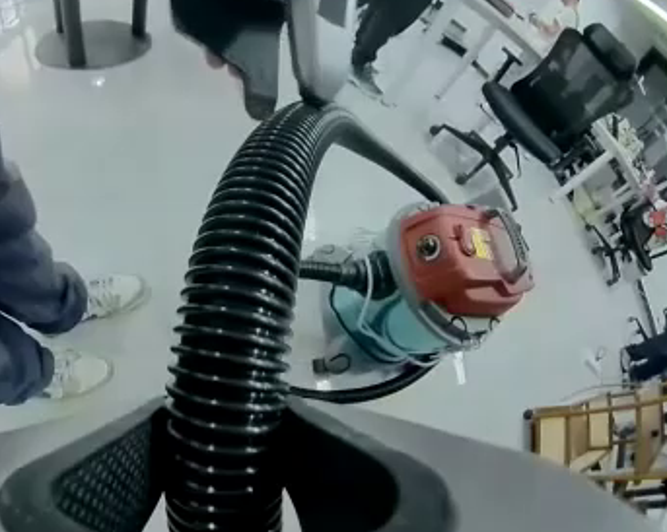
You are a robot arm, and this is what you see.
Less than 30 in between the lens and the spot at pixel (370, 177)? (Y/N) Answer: N
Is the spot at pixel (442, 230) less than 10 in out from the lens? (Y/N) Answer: N
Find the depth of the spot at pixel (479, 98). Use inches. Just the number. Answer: 119.8
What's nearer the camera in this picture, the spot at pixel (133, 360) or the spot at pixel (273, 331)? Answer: spot at pixel (273, 331)
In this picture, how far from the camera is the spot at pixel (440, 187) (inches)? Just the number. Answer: 58.5
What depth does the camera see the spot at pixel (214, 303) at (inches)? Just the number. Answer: 3.2
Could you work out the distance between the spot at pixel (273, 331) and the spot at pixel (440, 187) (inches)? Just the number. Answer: 61.2
